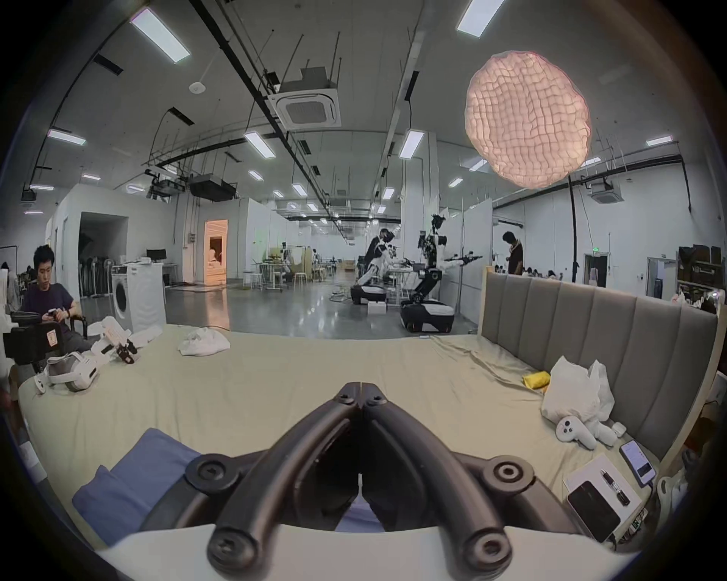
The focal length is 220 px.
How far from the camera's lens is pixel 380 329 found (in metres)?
2.78

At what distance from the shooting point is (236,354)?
2.458ft

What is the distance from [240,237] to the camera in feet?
20.07

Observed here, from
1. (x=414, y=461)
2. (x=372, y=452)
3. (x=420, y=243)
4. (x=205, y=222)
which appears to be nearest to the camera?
(x=414, y=461)

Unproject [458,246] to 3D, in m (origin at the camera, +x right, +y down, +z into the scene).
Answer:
(1.611, -0.761, 3.392)

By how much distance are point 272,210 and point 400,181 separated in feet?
14.39

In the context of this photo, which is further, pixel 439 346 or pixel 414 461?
pixel 439 346

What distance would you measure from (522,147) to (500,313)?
94.5 centimetres

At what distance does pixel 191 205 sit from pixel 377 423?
329.99 inches

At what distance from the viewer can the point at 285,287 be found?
19.270 feet

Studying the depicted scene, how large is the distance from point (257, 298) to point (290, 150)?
357.0 centimetres

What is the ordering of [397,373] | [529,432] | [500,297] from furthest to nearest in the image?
[500,297] > [397,373] > [529,432]

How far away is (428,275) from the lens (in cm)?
265.6

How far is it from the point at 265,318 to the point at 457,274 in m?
3.27

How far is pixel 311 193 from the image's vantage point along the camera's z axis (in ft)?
23.05

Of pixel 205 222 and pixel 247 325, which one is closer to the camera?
pixel 247 325

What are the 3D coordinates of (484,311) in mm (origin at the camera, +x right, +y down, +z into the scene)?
(647, 110, 1035)

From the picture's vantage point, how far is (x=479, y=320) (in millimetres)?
1078

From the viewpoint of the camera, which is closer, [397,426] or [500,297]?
[397,426]

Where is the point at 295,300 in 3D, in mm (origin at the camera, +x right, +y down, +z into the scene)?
(-1474, 204, 4469)

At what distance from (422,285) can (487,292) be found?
1.69 m

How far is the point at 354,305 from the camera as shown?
4.18m

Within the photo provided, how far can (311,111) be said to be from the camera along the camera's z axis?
8.156 ft
